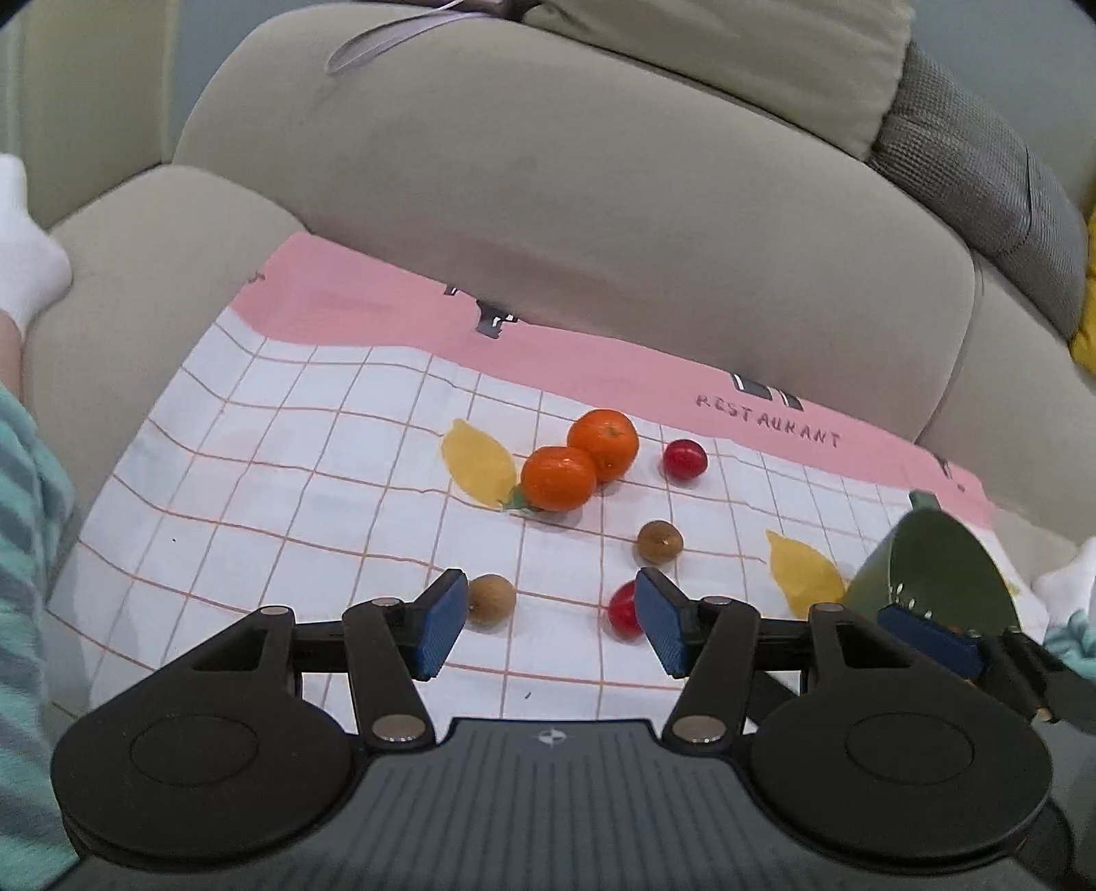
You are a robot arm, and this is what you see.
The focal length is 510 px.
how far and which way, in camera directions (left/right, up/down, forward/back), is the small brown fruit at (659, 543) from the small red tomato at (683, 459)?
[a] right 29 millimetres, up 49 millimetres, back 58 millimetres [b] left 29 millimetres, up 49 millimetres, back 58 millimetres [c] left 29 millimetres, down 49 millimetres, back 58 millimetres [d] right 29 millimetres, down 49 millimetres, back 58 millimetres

c

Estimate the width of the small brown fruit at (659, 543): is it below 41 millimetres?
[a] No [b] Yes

b

